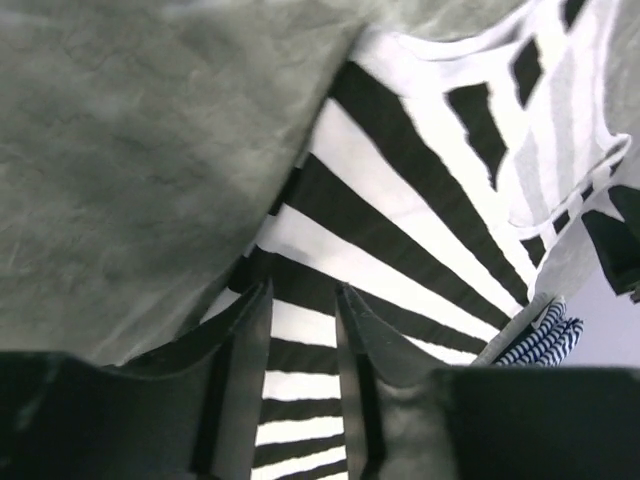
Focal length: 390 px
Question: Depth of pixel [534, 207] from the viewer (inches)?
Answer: 12.6 in

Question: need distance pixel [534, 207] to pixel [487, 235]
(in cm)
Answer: 6.6 cm

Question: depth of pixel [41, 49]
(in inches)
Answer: 3.2 in

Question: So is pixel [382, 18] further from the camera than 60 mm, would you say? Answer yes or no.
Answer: yes

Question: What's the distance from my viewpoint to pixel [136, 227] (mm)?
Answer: 116 mm

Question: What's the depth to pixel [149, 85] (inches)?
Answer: 3.9 in

